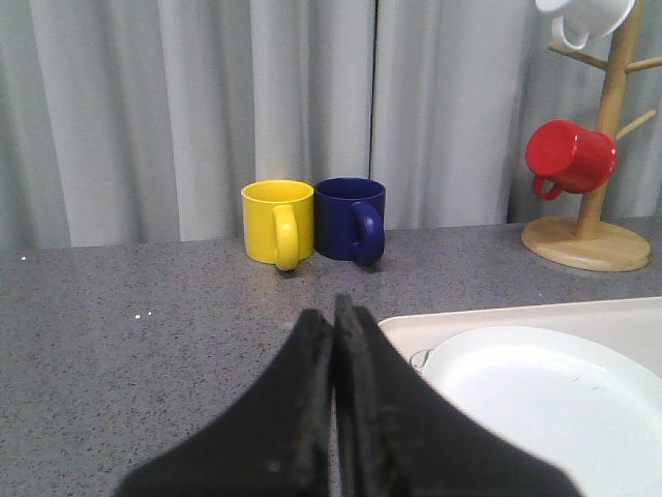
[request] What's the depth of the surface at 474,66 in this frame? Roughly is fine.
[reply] 64 cm
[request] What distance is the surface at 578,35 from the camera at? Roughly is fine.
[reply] 53 cm
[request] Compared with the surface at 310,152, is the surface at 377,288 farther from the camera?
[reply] no
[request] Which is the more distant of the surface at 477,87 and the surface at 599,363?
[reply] the surface at 477,87
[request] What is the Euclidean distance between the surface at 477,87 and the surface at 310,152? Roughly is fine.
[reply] 23 cm
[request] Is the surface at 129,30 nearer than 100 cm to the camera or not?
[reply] yes
